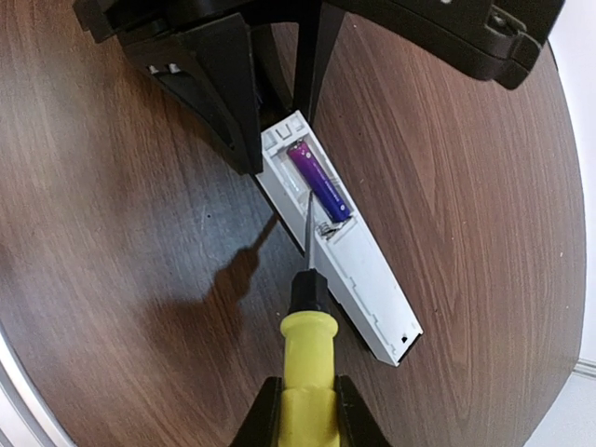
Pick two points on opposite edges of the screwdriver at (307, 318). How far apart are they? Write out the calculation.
Actual size ≈ 1.6 cm
Edge pixels: (284, 318), (333, 318)
Size in pixels = 333 - 284 = 49 px
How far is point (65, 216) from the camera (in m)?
0.117
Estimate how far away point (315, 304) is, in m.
0.100
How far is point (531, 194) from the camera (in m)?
0.287
